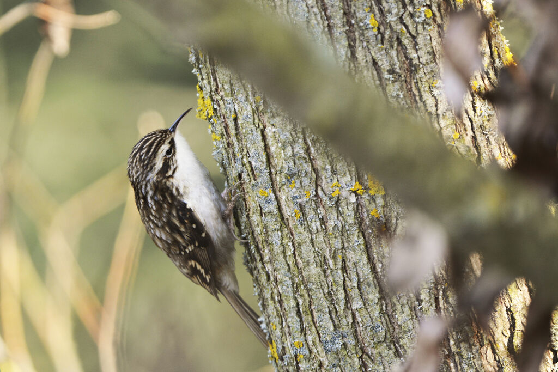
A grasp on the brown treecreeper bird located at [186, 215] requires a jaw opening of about 0.038 m.
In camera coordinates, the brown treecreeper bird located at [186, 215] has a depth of 0.333 m.
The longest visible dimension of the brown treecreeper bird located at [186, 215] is 0.115 m.
